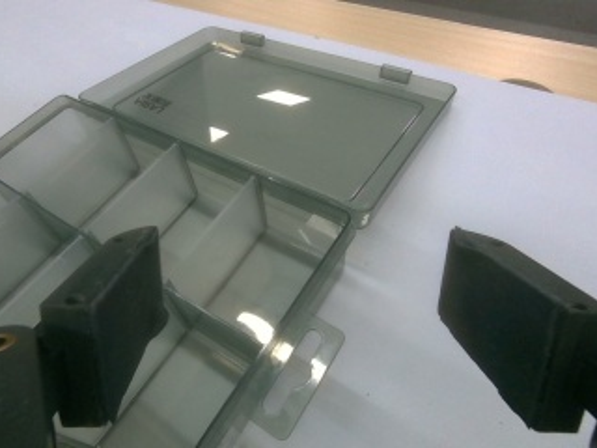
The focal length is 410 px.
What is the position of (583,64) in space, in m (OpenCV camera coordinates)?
(0.207, -0.117, 0.314)

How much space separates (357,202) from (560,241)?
9.8 cm

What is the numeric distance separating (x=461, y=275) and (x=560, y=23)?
179.4cm

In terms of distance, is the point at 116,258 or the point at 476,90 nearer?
the point at 116,258

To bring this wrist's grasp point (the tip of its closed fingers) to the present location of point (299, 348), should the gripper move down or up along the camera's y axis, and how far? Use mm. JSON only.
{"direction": "down", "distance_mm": 36}

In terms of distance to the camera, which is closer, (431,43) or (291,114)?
(291,114)

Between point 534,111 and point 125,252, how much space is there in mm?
263

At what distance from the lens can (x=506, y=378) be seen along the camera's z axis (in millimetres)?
79

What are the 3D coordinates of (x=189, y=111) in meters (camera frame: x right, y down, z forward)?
(-0.076, -0.078, 0.276)

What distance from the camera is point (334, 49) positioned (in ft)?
1.037

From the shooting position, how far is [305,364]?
142 millimetres

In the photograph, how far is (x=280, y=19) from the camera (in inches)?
15.16

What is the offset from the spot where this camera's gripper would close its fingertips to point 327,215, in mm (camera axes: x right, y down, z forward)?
(13, -12, 58)

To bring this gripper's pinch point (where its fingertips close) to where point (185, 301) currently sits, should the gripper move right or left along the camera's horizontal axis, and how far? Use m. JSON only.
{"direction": "left", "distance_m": 0.041}

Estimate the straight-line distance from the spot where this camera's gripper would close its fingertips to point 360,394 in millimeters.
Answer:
86

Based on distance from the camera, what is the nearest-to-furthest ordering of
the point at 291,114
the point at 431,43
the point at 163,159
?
1. the point at 163,159
2. the point at 291,114
3. the point at 431,43

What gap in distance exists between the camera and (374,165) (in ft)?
0.788

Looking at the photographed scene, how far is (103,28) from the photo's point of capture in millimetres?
360

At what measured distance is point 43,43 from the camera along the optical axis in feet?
1.152

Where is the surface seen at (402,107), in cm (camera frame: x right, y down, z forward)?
(6.6, -7.5, 26.6)

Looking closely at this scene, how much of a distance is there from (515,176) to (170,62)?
0.254 metres

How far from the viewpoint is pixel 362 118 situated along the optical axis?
26.3 cm

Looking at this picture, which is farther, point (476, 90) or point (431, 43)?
point (431, 43)

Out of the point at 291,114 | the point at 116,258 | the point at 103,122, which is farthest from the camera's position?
the point at 291,114

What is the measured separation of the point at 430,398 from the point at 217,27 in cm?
32.1

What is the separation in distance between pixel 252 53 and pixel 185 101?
71 mm

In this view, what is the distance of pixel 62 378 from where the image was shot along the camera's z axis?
62 millimetres
